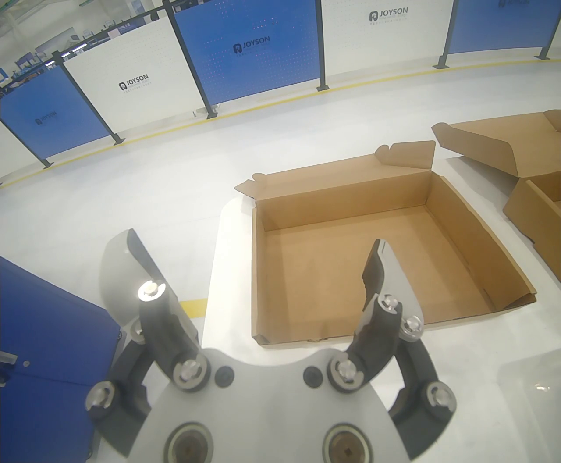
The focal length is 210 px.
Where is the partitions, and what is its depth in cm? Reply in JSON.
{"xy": [245, 52], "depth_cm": 228.5}
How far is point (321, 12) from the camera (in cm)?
202.3
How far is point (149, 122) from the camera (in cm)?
287.5
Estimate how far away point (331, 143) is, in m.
1.821
